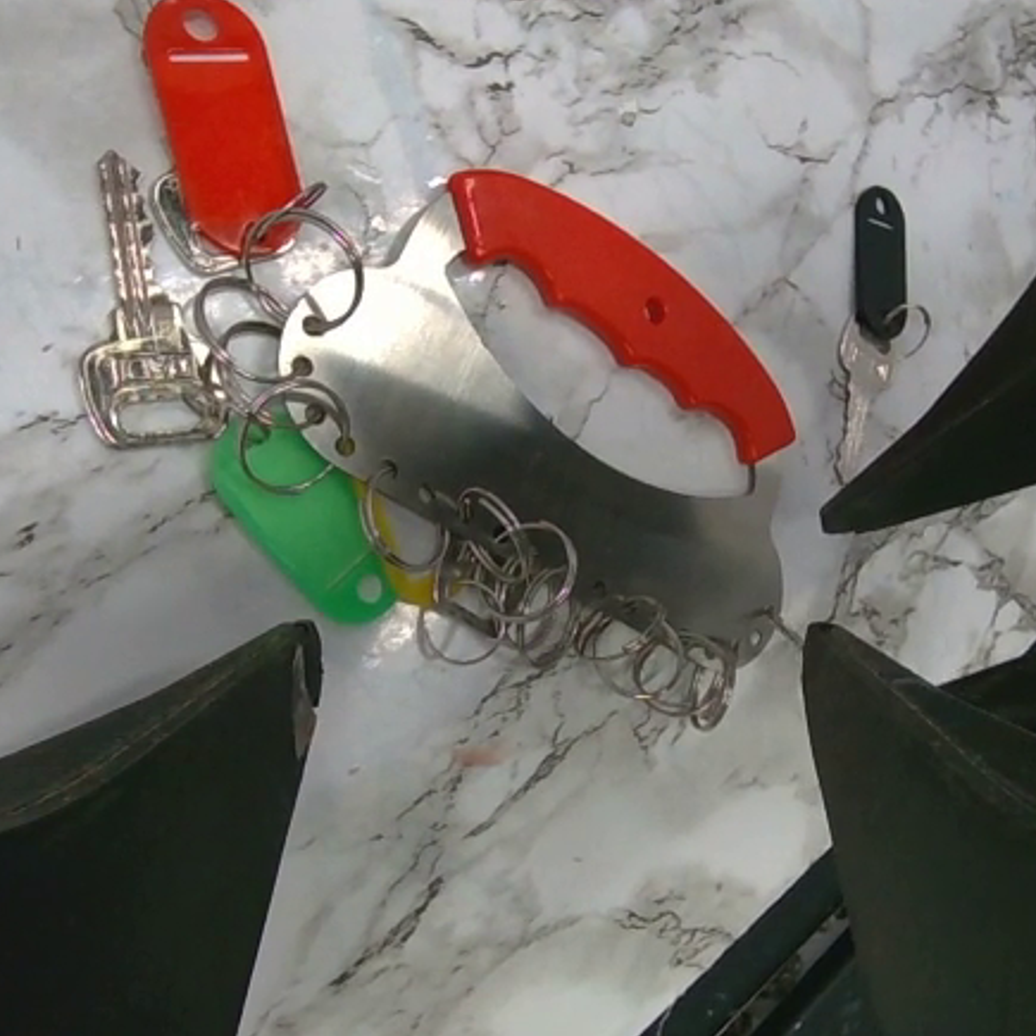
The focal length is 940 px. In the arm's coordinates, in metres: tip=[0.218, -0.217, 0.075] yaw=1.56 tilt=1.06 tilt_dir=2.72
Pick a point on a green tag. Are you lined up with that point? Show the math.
Green tag: pixel (308, 529)
Spot straight below the gripper: (399, 628)
Gap right in the image ≈ -0.022 m
Gap up in the image ≈ 0.021 m
Image right, in the arm's axes = (cos(yaw), sin(yaw)) = (cos(1.56), sin(1.56)) = (0.011, 1.000)
Image up, in the arm's axes = (-sin(yaw), cos(yaw)) = (-1.000, 0.011)
Move = gap right × image right + gap up × image up = -0.022 × (0.011, 1.000) + 0.021 × (-1.000, 0.011) = (-0.021, -0.022) m
Goal = tip + move = (0.218, -0.217) + (-0.021, -0.022) = (0.197, -0.239) m
Length of the move = √((-0.021)² + (-0.022)²) = 0.030 m
Lined up (within 0.02 m)? 0.030 ≥ 0.02, so no
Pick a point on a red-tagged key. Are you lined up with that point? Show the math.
Red-tagged key: pixel (206, 58)
Spot straight below the gripper: (399, 628)
Gap right in the image ≈ -0.044 m
Gap up in the image ≈ 0.108 m
Image right, in the arm's axes = (cos(yaw), sin(yaw)) = (cos(1.56), sin(1.56)) = (0.011, 1.000)
Image up, in the arm's axes = (-sin(yaw), cos(yaw)) = (-1.000, 0.011)
Move = gap right × image right + gap up × image up = -0.044 × (0.011, 1.000) + 0.108 × (-1.000, 0.011) = (-0.108, -0.043) m
Goal = tip + move = (0.218, -0.217) + (-0.108, -0.043) = (0.110, -0.260) m
Length of the move = √((-0.108)² + (-0.043)²) = 0.116 m
Lined up (within 0.02 m)? 0.116 ≥ 0.02, so no
